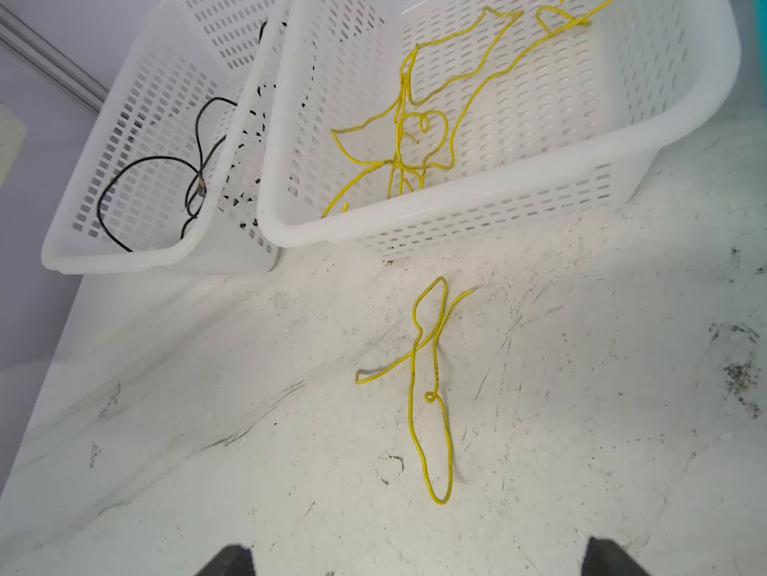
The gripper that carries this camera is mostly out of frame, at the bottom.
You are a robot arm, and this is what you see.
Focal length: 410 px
Distance from the jaw tips to the white basket at (573, 155) along the approach axis? ~13.3 cm.
Lateral offset direction of the white basket at (573, 155) relative to the TCP: left or right? Right.
Teleop question: on the wrist feed, do I drive up or down to aim at the white basket at (573, 155)? Up.
